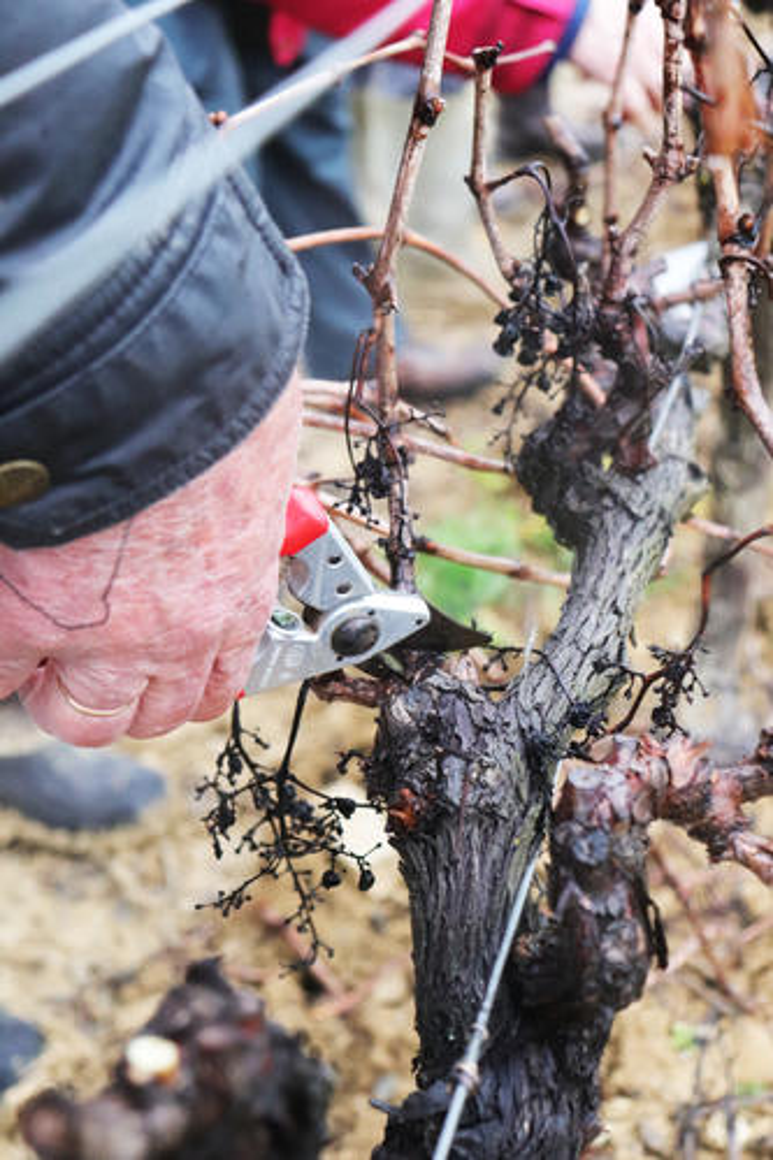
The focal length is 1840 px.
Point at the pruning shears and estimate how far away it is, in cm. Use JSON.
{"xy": [330, 606], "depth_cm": 54.4}
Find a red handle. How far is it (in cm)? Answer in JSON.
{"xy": [302, 520], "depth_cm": 53.0}
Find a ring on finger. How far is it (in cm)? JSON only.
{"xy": [91, 708], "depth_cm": 52.0}
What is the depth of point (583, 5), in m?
0.742
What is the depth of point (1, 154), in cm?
43.2
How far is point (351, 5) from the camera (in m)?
0.800
